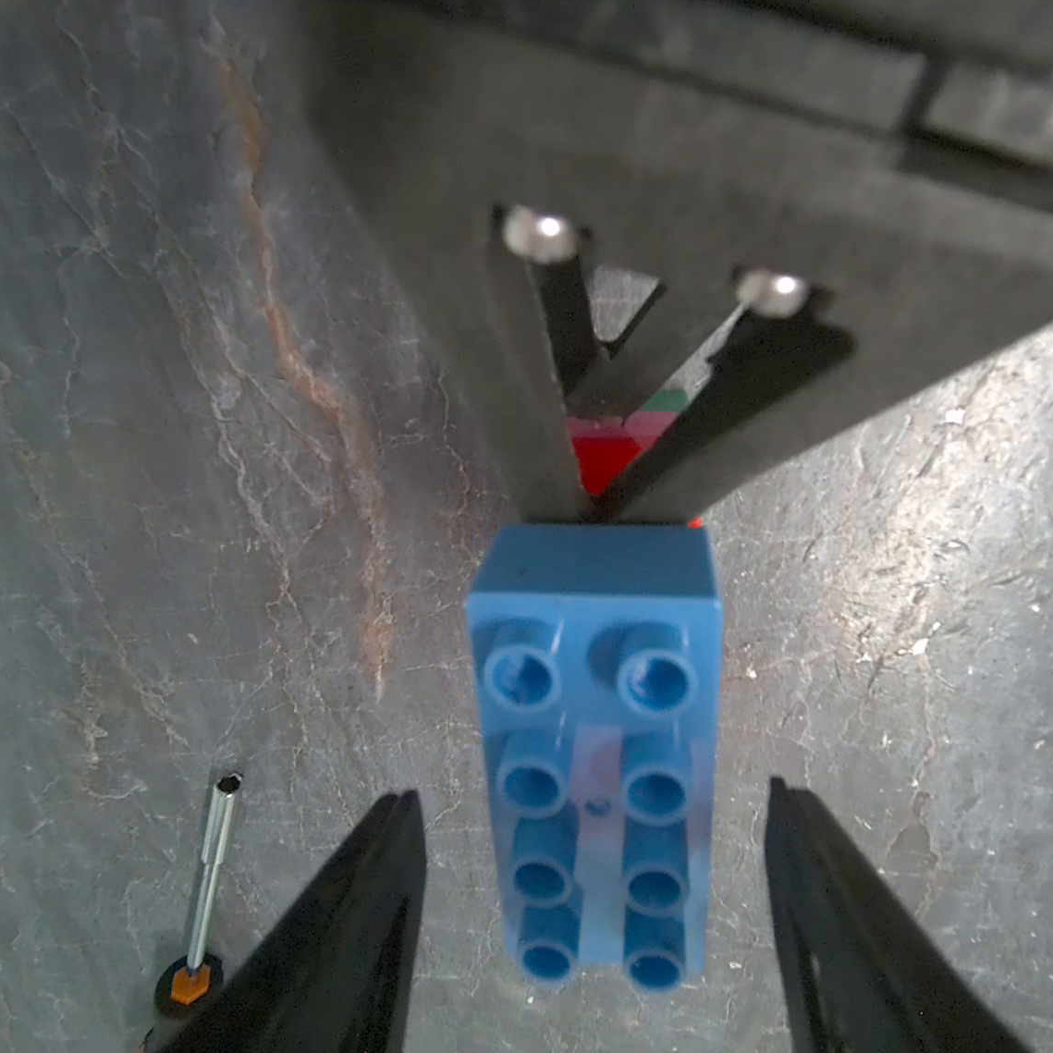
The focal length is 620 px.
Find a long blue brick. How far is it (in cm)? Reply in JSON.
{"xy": [595, 715], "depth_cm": 8.2}
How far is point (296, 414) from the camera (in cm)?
17.6
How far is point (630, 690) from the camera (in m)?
0.077
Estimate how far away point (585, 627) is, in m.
0.078
